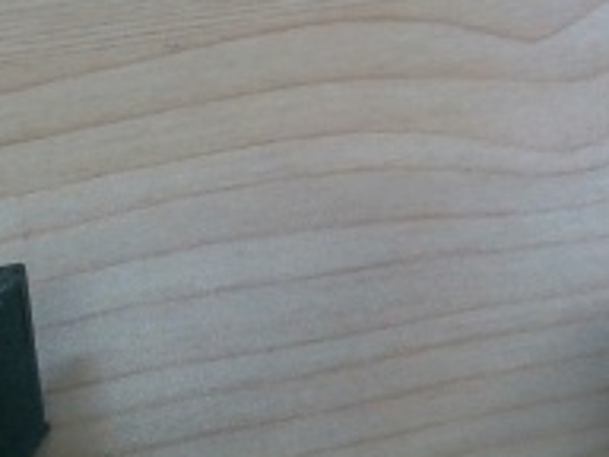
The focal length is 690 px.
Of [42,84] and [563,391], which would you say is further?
[42,84]

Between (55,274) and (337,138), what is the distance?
0.170 feet

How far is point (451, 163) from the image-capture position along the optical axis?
0.119 metres

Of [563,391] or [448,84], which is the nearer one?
[563,391]

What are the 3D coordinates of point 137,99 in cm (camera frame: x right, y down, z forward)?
(-3.0, -2.3, 12.3)

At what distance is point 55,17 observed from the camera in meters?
0.132

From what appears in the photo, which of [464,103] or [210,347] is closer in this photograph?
[210,347]

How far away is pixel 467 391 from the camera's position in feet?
0.326

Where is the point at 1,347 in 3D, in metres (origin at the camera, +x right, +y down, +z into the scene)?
(-0.034, 0.013, 0.076)

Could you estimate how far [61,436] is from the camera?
9.5 cm

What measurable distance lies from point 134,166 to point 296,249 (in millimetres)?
31

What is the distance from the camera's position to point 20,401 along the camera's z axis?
0.263 feet

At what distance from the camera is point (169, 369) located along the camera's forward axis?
0.328 feet

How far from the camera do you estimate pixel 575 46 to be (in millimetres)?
132

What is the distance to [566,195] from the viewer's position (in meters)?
0.116

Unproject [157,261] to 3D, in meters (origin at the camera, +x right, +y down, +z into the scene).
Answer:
(-0.023, 0.005, 0.109)

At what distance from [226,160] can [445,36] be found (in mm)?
49

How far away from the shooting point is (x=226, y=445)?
9.5 centimetres

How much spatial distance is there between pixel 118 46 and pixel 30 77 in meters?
0.017

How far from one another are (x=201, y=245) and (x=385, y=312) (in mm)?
31

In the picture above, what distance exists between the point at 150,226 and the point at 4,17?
0.055 m
